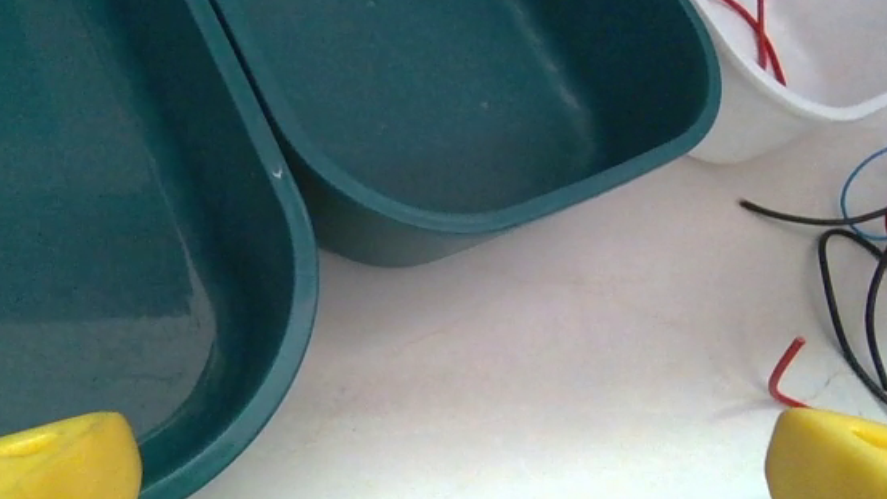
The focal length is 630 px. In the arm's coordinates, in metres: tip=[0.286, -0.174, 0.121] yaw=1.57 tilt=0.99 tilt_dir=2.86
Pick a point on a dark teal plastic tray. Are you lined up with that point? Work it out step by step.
Dark teal plastic tray: at (473, 50)
Spot straight below the gripper: (312, 491)
Error right in the image ≈ 0.051 m
Error up in the image ≈ 0.172 m
Image right, in the arm's axes = (cos(yaw), sin(yaw)) = (cos(1.57), sin(1.57)) = (0.001, 1.000)
Image up, in the arm's axes = (-sin(yaw), cos(yaw)) = (-1.000, 0.001)
Move = error right · image right + error up · image up = 0.051 · (0.001, 1.000) + 0.172 · (-1.000, 0.001) = (-0.172, 0.051) m
New position = tip + move = (0.286, -0.174) + (-0.172, 0.051) = (0.114, -0.123) m
Length of the move = √((-0.172)² + 0.051²) = 0.179 m
Lined up (within 0.02 m)? 0.179 ≥ 0.02, so no
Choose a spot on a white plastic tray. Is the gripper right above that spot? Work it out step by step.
White plastic tray: at (858, 34)
Spot straight below the gripper: (312, 491)
Error right in the image ≈ 0.258 m
Error up in the image ≈ 0.220 m
Image right, in the arm's axes = (cos(yaw), sin(yaw)) = (cos(1.57), sin(1.57)) = (0.001, 1.000)
Image up, in the arm's axes = (-sin(yaw), cos(yaw)) = (-1.000, 0.001)
Move = error right · image right + error up · image up = 0.258 · (0.001, 1.000) + 0.220 · (-1.000, 0.001) = (-0.220, 0.258) m
New position = tip + move = (0.286, -0.174) + (-0.220, 0.258) = (0.066, 0.084) m
Length of the move = √((-0.220)² + 0.258²) = 0.339 m
Lined up (within 0.02 m)? 0.339 ≥ 0.02, so no
